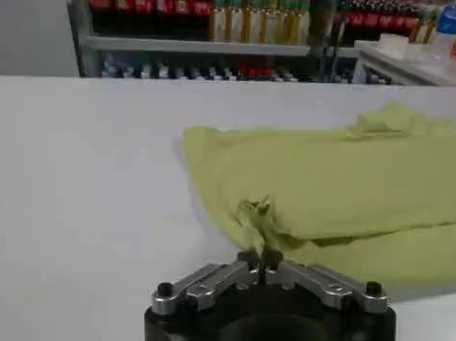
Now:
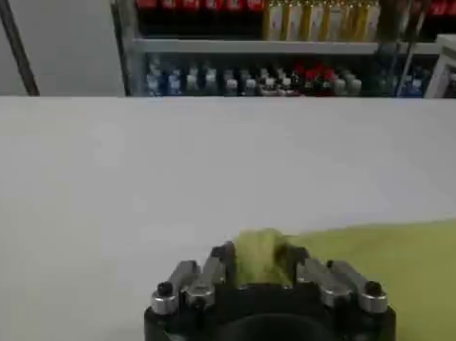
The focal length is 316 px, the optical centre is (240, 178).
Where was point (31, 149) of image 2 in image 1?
[13, 110]
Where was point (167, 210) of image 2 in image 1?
[127, 145]
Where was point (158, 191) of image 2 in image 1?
[120, 136]
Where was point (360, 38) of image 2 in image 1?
[294, 42]
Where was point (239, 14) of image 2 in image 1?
[188, 17]
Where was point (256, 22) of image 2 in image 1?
[202, 25]
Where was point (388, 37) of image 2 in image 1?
[317, 42]
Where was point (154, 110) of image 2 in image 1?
[113, 87]
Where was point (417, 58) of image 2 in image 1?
[341, 61]
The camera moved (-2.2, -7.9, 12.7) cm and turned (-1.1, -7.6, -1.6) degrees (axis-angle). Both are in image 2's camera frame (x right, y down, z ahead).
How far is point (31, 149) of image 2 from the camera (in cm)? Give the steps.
In image 1: (13, 110)
Lens distortion: small
Without the rotation = (13, 110) rotated by (1.1, 7.6, 1.6) degrees = (72, 104)
Disparity in y = 104 - 149 = -45 px
Pixels from centre = 104 - 178 = -74 px
Depth = (focal length * move down - pixels from centre * move ahead) / disparity = (316 * (-7.9) - (-74) * 12.7) / (-45) = (-2496.4 - (-939.8)) / (-45) = -1556.6 / (-45) = 34.6 cm
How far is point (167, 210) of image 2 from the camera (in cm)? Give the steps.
In image 1: (127, 145)
Lens distortion: small
Without the rotation = (127, 145) rotated by (1.1, 7.6, 1.6) degrees = (173, 138)
Disparity in y = 138 - 210 = -72 px
Pixels from centre = 138 - 178 = -40 px
Depth = (focal length * move down - pixels from centre * move ahead) / disparity = (316 * (-7.9) - (-40) * 12.7) / (-72) = (-2496.4 - (-508)) / (-72) = -1988.4 / (-72) = 27.6 cm
